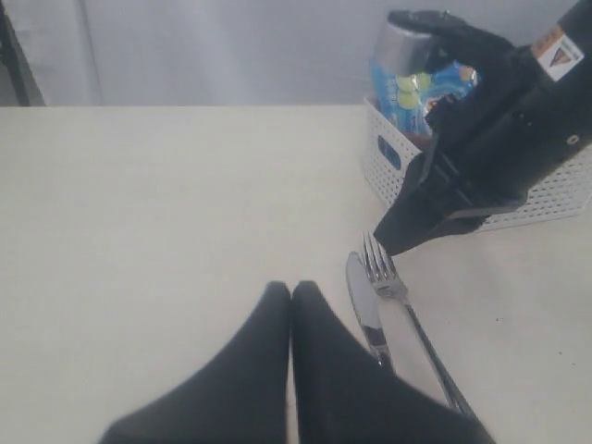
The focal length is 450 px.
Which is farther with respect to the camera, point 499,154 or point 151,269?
point 151,269

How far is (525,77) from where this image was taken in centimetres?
22.1

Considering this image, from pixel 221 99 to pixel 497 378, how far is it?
1.945ft

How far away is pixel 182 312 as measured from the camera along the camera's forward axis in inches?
14.03

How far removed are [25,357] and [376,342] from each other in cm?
24.9

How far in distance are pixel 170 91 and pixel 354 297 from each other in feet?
1.76

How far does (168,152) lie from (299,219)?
20.2cm

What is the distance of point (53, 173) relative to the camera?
513mm

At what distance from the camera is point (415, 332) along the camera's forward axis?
13.38 inches

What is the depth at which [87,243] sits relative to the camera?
0.42 m

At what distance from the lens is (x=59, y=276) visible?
388 millimetres

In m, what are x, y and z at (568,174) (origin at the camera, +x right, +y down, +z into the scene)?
(0.257, -0.025, 0.432)

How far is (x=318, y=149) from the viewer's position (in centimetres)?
56.9

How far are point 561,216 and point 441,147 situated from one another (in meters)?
0.29

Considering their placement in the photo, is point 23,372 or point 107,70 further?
point 107,70

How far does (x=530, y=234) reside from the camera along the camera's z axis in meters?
0.44

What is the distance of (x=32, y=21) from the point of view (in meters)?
0.70

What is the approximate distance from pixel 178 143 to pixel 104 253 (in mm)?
201

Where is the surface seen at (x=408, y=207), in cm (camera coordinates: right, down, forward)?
(6.6, 0.4, 26.5)

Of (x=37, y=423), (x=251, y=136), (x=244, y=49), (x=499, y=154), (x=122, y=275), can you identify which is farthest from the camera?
(x=244, y=49)

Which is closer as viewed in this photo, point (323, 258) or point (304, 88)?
point (323, 258)

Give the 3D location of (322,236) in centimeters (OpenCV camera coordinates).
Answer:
(2.7, 3.3, 43.2)

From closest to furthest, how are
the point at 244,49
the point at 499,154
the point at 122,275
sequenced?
the point at 499,154, the point at 122,275, the point at 244,49
